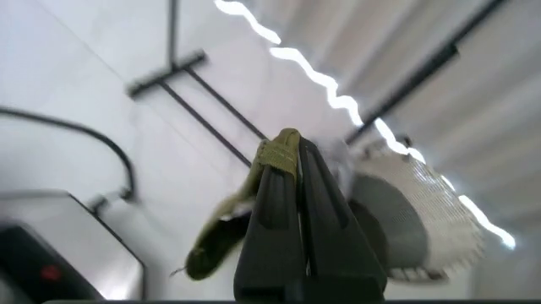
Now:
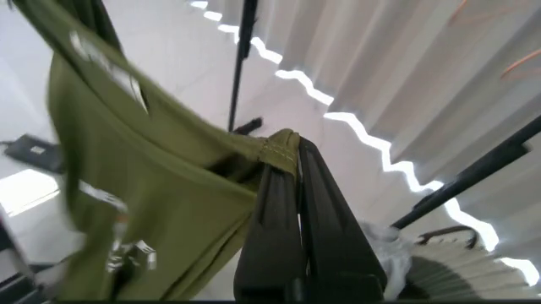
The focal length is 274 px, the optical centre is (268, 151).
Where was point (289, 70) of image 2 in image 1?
[232, 3]
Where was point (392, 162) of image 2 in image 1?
[338, 95]
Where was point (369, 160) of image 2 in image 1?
[315, 93]
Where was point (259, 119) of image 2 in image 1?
[204, 55]
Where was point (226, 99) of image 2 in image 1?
[163, 33]
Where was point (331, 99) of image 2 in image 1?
[277, 35]
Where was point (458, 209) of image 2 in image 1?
[394, 138]
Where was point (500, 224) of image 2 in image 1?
[425, 149]
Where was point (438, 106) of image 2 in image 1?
[380, 38]
